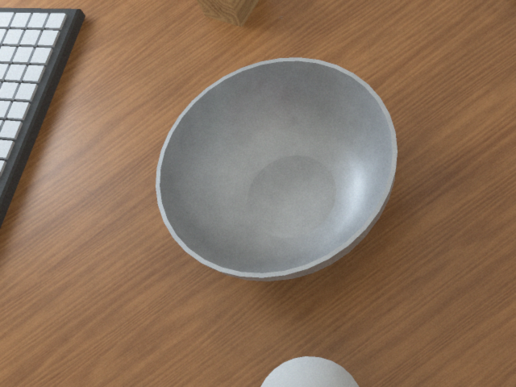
Operator: From where this photo was taken, how far away is the bowl near (277, 169) (mm)? Roughly is fine.
Robot: 586 millimeters.
Operator: If I'm looking through this camera, how far away is point (286, 199) (mm)? Roughly is fine.
Robot: 573 millimeters.
Operator: 390 millimeters: is point (299, 32) farther than that from the camera?
Robot: Yes.
Operator: camera-to-point (76, 23) minus camera-to-point (329, 94) (mm)? Roughly is fine.
Robot: 141 millimeters.
Operator: What's the range from the camera to point (264, 93) (mm)? Roughly is fine.
Robot: 584 millimeters.
